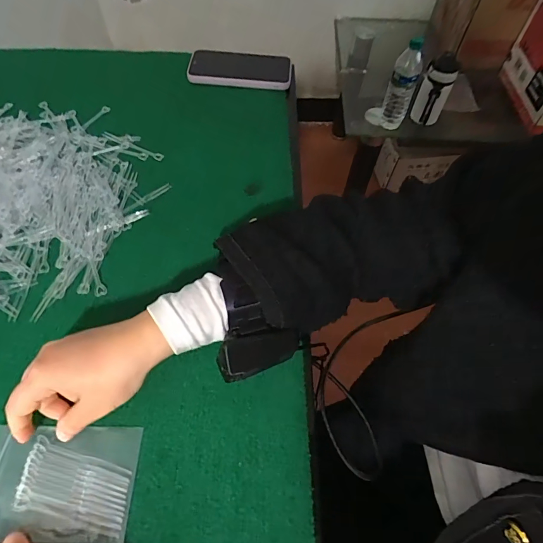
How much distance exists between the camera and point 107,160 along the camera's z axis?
0.479m

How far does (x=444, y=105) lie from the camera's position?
974 millimetres

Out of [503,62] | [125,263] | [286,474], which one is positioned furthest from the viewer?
[503,62]

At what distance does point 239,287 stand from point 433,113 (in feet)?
2.957

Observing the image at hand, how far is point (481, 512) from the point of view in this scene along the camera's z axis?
0.885ft

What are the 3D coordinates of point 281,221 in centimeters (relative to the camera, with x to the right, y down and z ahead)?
(0.9, -4.8, 35.9)

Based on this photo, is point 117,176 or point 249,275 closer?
point 249,275

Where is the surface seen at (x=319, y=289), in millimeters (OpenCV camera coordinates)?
(43, 16, 331)

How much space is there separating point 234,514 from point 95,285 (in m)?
0.253

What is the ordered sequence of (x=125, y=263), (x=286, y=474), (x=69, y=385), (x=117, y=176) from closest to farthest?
(x=69, y=385) < (x=286, y=474) < (x=125, y=263) < (x=117, y=176)

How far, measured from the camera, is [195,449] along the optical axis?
1.044 feet

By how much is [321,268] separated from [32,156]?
1.292 feet

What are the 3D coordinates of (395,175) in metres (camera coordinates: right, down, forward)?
(0.429, -0.331, 1.294)

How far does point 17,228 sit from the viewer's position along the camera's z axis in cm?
41.4

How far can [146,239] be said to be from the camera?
1.392ft

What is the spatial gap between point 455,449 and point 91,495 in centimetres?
29.6

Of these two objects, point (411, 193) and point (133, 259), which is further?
point (133, 259)

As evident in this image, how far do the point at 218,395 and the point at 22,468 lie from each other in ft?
0.536

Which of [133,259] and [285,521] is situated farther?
[133,259]

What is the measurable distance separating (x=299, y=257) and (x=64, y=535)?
10.98 inches

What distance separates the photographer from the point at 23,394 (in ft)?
0.909

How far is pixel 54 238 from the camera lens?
1.344 ft

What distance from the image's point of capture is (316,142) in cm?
145.5
